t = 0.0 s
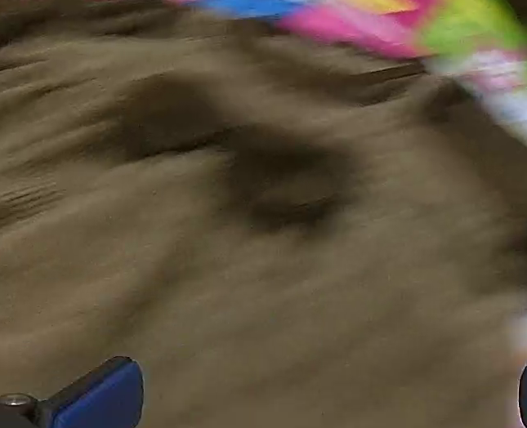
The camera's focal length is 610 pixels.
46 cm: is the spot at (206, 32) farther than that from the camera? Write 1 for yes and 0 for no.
0
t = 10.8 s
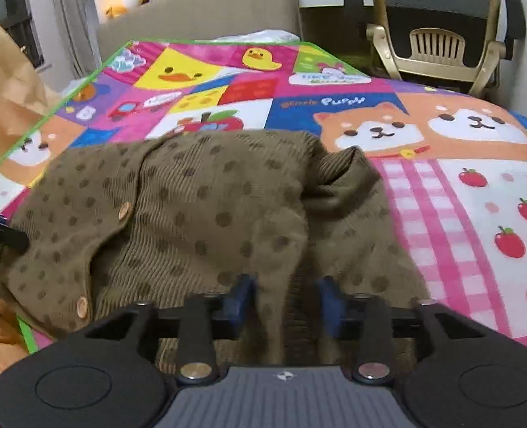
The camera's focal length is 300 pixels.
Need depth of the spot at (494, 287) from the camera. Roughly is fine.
15 cm
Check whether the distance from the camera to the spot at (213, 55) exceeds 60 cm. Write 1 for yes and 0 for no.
1
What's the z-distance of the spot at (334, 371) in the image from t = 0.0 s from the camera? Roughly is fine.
22 cm
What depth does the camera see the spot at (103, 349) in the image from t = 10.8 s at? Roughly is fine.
6 cm
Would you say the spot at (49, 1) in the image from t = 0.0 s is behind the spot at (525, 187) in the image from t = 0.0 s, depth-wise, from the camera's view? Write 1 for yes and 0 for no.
1
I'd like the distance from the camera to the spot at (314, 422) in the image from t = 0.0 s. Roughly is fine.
20 cm
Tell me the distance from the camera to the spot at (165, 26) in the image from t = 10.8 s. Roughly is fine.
142 cm
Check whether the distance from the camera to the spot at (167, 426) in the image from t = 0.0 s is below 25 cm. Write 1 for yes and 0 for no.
1
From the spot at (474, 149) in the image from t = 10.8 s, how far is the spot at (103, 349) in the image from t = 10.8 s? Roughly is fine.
36 cm
